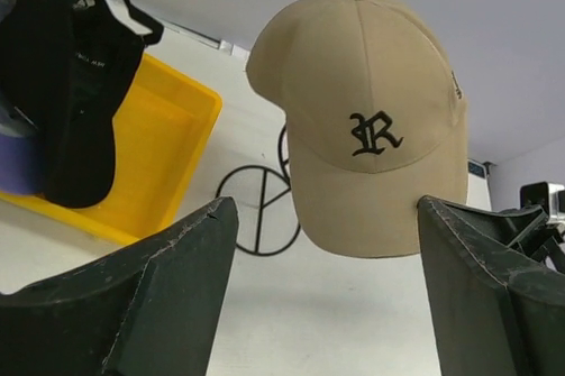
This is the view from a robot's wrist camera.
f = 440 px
Of the left or right border of the picture, which does the black cap seen at (66,60) sit away from?
Right
Does moving the beige cap seen at (358,75) leftward, as the camera sees it, eat into the gap between it and the black cap seen at (66,60)?
Yes
